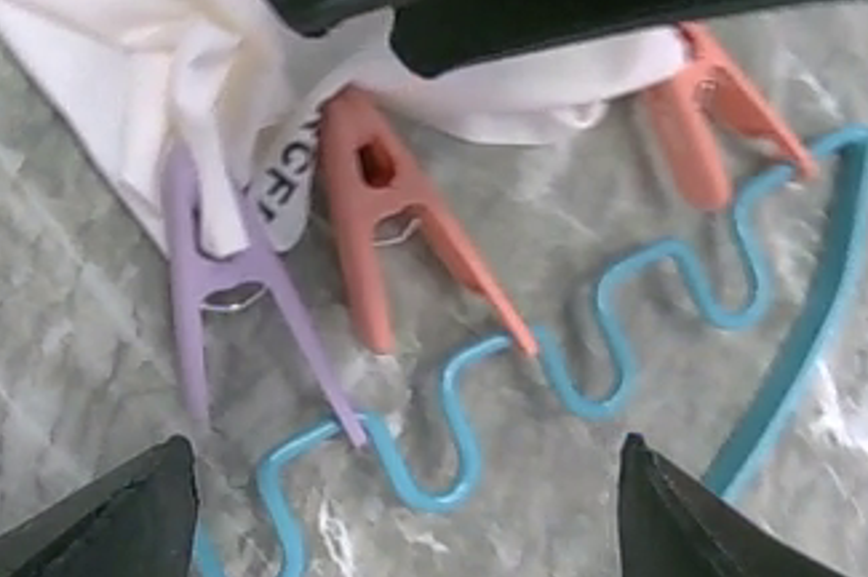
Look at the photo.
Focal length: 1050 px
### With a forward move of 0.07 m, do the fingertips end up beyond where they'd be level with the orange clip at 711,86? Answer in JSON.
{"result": false}

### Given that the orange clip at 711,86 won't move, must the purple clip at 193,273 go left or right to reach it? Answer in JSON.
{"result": "right"}

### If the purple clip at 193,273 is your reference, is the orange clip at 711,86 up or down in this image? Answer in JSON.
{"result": "up"}

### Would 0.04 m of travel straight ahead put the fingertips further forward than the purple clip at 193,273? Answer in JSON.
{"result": false}

